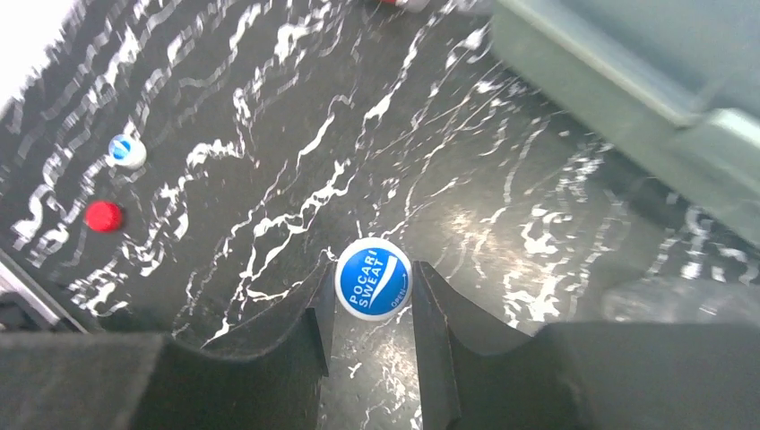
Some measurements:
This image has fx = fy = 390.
Prompt: In a photo editor, should I drag the round blue-and-white cap at (373, 270) left or right to bring it horizontally closer to the red cap at (104, 212)?
(A) right
(B) left
Response: B

Prompt: If the red cap at (104, 212) were moved slightly leftward in the frame, would it get farther from the round blue-and-white cap at (373, 270) in the image?
(A) no
(B) yes
Response: B

